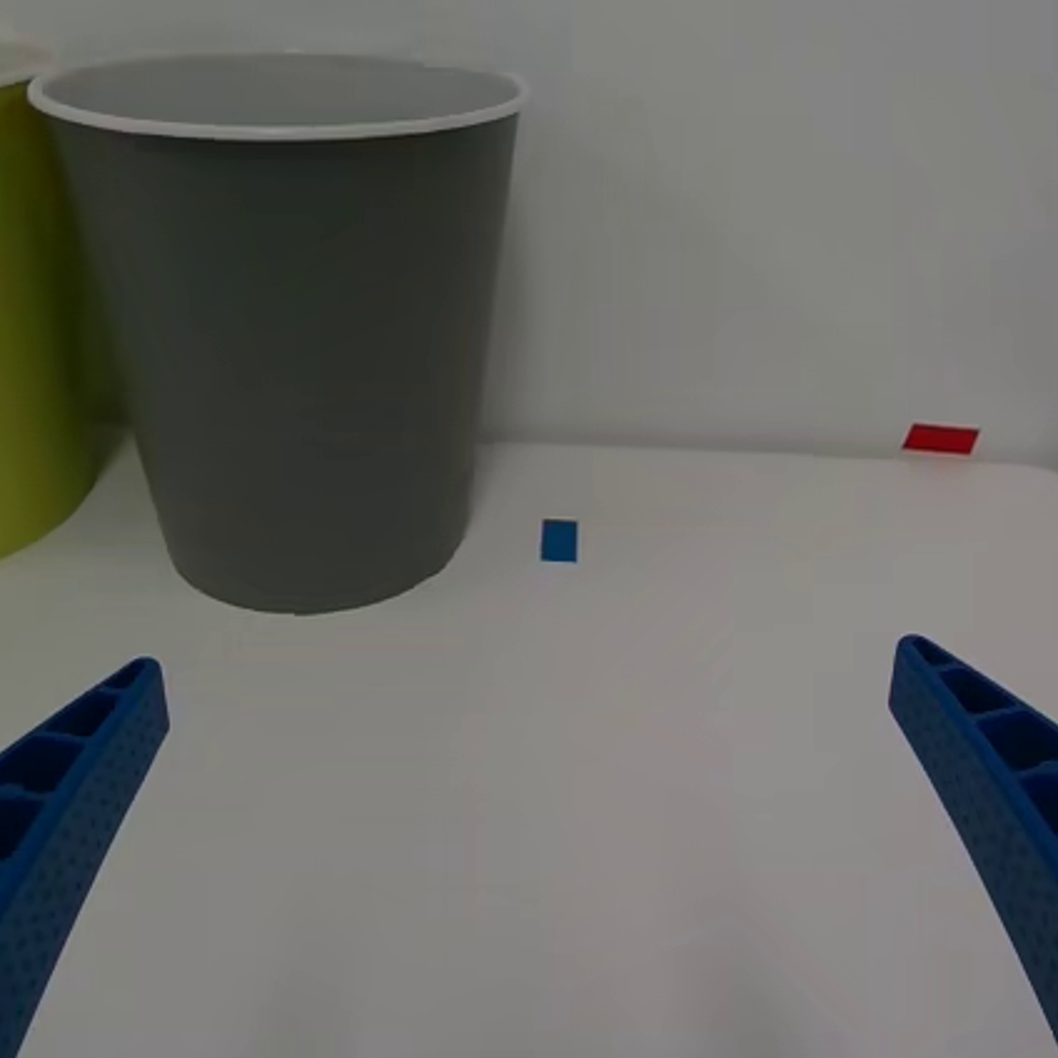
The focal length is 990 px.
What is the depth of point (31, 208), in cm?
43.2
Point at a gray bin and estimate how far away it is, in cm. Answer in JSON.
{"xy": [308, 340], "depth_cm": 38.1}
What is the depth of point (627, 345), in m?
0.59
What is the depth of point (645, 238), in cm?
55.6
